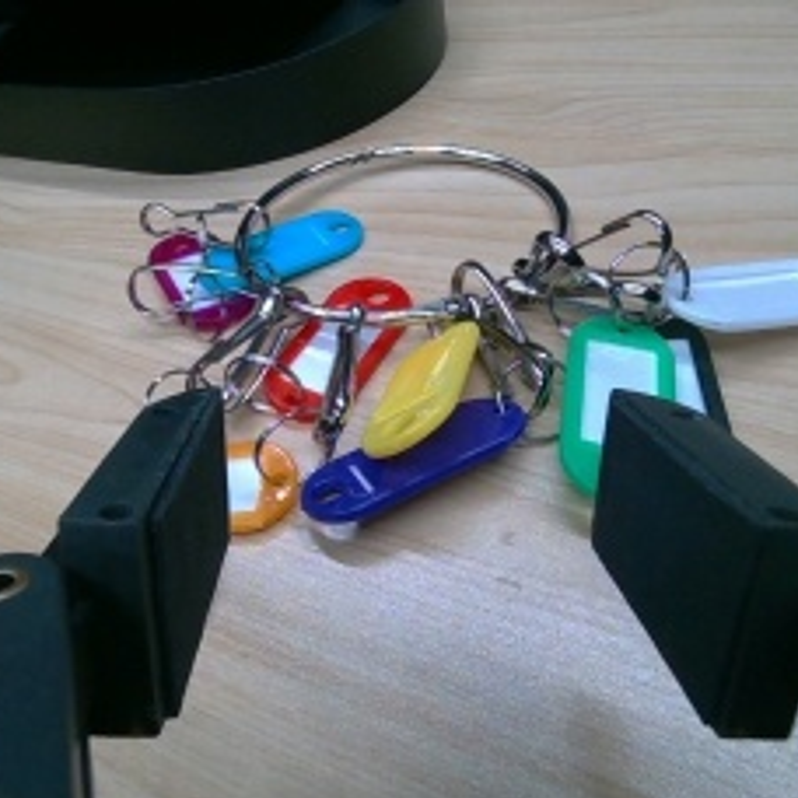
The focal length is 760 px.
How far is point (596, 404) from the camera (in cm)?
14.7
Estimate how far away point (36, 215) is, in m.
0.25
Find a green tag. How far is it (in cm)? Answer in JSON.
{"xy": [617, 358], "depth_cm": 15.5}
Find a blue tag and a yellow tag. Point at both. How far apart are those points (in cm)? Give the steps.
Blue tag: pixel (355, 484), depth ≈ 14.7 cm
Yellow tag: pixel (428, 383), depth ≈ 14.9 cm
Gap across the image ≈ 2.4 cm
Depth gap = 14.9 − 14.7 = 0.2 cm
Straight-line distance = √(gap across the image² + depth gap²) = √(2.4² + 0.2²) = 2.4 cm
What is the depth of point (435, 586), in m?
0.14
